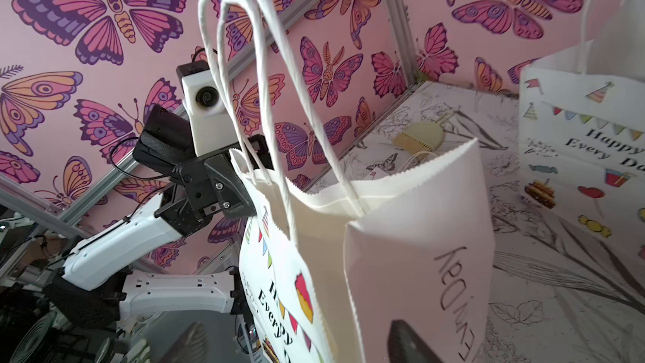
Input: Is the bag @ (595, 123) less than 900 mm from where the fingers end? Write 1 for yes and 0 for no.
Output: 1
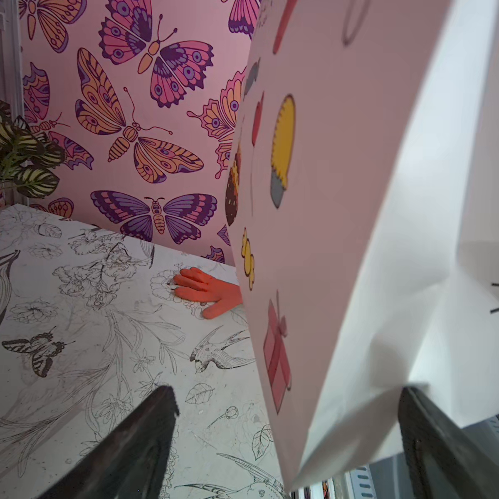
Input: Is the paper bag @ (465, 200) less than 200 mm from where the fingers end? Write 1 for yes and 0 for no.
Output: 1
